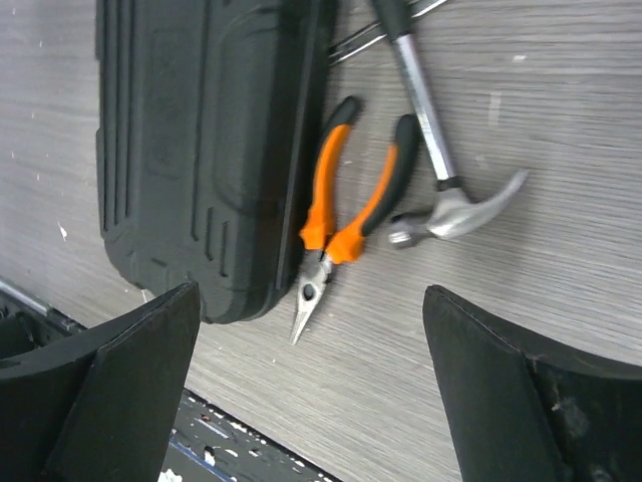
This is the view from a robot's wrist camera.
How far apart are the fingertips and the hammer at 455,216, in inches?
3.8 inches
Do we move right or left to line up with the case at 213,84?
left
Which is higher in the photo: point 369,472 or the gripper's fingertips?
the gripper's fingertips
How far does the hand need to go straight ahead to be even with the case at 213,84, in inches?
4.4 inches
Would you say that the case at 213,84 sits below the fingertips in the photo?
no
